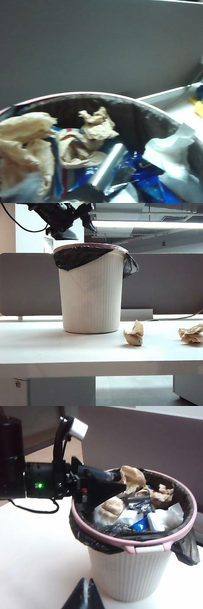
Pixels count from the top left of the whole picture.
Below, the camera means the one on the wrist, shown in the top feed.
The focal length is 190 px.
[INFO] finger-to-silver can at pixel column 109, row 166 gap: 3.1 inches.
